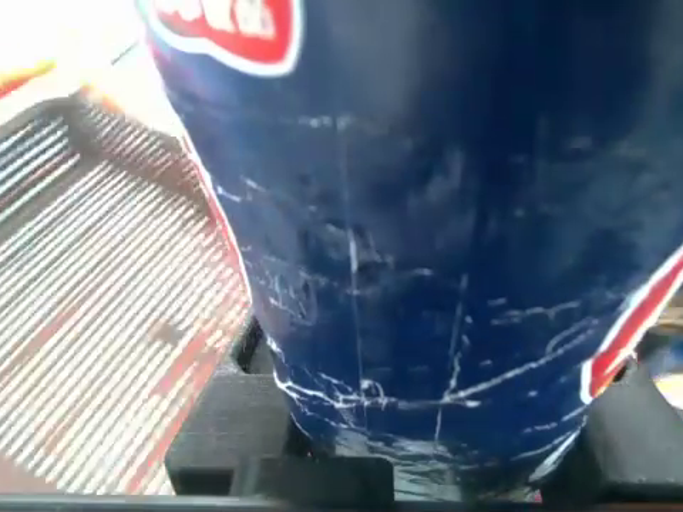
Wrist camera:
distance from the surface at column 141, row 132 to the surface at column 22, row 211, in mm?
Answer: approx 150 mm
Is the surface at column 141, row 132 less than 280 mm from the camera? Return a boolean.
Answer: false
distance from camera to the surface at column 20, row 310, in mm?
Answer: Roughly 469 mm.
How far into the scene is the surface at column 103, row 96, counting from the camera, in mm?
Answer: It's roughly 518 mm from the lens.
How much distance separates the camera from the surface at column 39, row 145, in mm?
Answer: I'd estimate 512 mm.
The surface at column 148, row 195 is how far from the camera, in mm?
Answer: Depth: 531 mm.
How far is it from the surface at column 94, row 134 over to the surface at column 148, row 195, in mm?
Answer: Approximately 89 mm.
